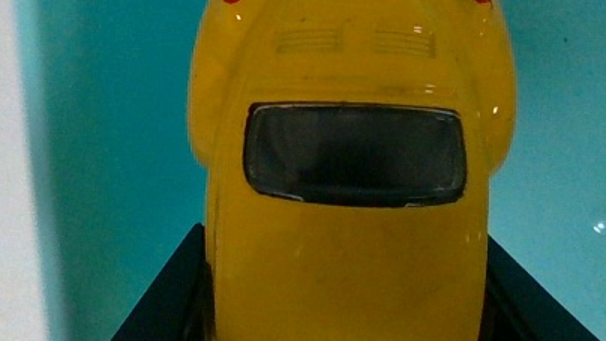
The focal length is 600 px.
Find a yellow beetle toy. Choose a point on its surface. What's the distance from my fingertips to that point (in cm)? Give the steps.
Where the fingertips would meet: pixel (322, 229), depth ≈ 10.2 cm
Yellow beetle toy: pixel (347, 185), depth ≈ 7.2 cm
Forward = object depth − fingertip depth = 7.2 − 10.2 = -3.0 cm
Right of the fingertips ≈ 0.0 cm
Down from the fingertips ≈ -1.2 cm
Total distance = √(forward² + right² + down²) = √((-3.0)² + 0.0² + (-1.2)²) = 3.2 cm
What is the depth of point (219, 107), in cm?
8.1
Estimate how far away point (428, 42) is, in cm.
7.5
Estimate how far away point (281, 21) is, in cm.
7.7
